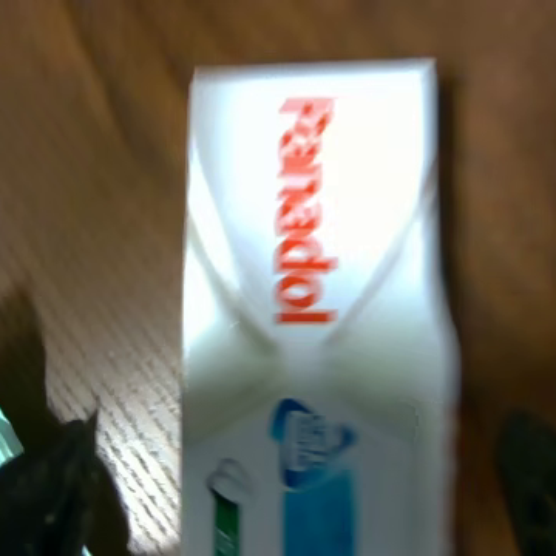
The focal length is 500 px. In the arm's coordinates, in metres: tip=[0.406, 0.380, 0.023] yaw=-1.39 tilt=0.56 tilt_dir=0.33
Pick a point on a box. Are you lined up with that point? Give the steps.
Box: pixel (322, 363)
Going straight down, the gripper lands at: (288, 448)
Error right in the image ≈ 0.007 m
Error up in the image ≈ 0.017 m
Image right, in the arm's axes = (cos(yaw), sin(yaw)) = (cos(-1.39), sin(-1.39)) = (0.180, -0.984)
Image up, in the arm's axes = (-sin(yaw), cos(yaw)) = (0.984, 0.180)
Move = error right × image right + error up × image up = 0.007 × (0.180, -0.984) + 0.017 × (0.984, 0.180) = (0.018, -0.004) m
New position = tip + move = (0.406, 0.380) + (0.018, -0.004) = (0.424, 0.376) m
Length of the move = √(0.018² + (-0.004)²) = 0.018 m
Lined up (within 0.02 m)? 0.018 < 0.02, so yes
